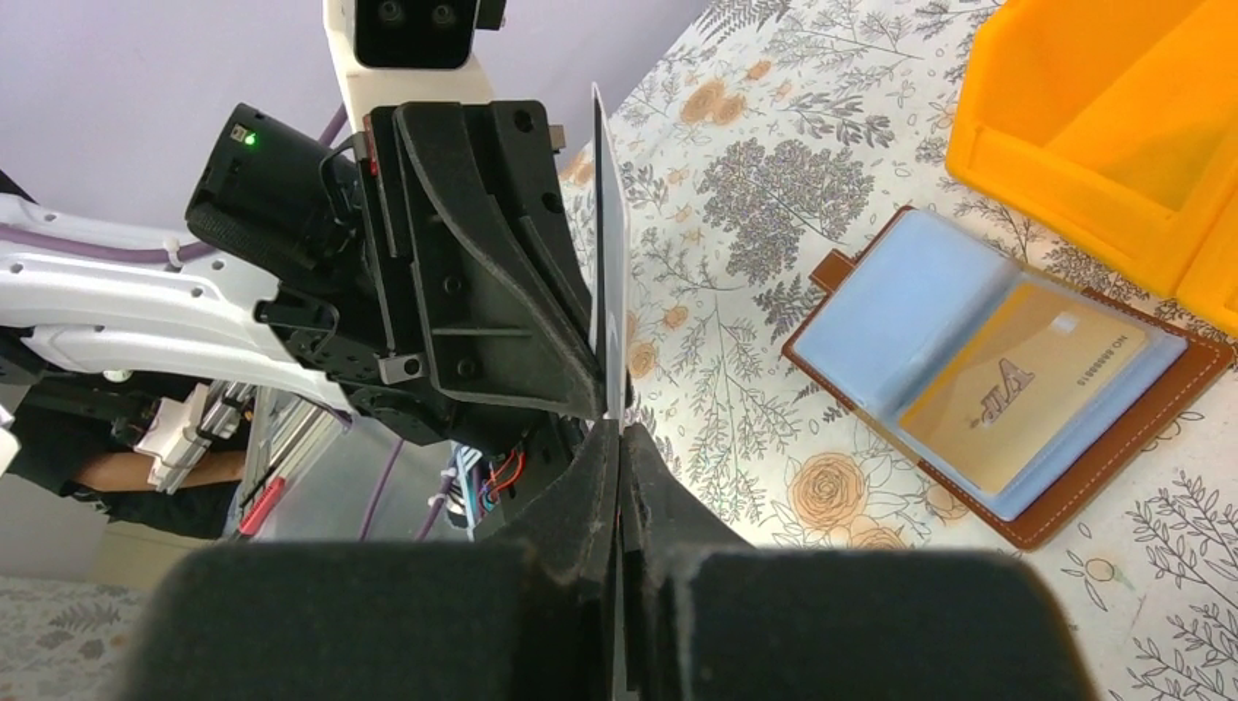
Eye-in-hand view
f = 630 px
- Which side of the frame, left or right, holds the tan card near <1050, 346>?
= right
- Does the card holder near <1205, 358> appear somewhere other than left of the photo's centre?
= yes
